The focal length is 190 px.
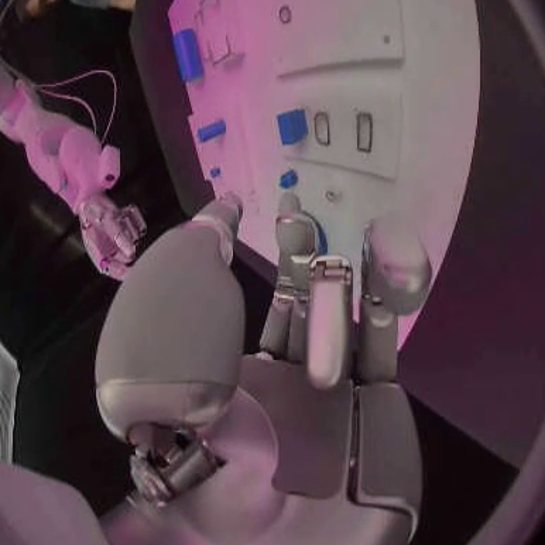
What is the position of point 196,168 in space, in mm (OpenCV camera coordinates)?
(-147, -162, 333)

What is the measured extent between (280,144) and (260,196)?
0.075m

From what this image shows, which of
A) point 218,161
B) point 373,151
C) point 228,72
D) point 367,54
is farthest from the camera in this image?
point 218,161

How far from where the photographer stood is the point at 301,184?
183 millimetres

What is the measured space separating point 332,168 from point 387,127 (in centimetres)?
5.5

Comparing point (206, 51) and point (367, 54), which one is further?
point (206, 51)

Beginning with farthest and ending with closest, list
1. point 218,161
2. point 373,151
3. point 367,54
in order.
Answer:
point 218,161, point 373,151, point 367,54

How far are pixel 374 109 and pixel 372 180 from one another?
0.042 meters

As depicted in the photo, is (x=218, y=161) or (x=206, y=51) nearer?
(x=206, y=51)

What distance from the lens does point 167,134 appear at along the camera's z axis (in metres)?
0.361

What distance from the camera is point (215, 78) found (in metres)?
0.180

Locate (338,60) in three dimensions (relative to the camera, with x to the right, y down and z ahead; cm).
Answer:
(4.8, -11.2, 9.3)

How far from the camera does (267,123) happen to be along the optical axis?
0.168m

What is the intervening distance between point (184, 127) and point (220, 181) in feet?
0.430

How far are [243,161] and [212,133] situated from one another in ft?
0.160

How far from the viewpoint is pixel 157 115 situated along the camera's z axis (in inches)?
13.82

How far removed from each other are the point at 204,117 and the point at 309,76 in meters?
0.184

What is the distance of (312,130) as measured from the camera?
14.0 cm

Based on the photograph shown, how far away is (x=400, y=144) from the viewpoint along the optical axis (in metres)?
0.102

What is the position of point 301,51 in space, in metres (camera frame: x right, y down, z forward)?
(0.026, -0.131, 0.105)

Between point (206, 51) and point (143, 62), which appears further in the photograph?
point (143, 62)

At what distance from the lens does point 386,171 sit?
118 mm

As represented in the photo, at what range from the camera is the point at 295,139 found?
0.447 feet
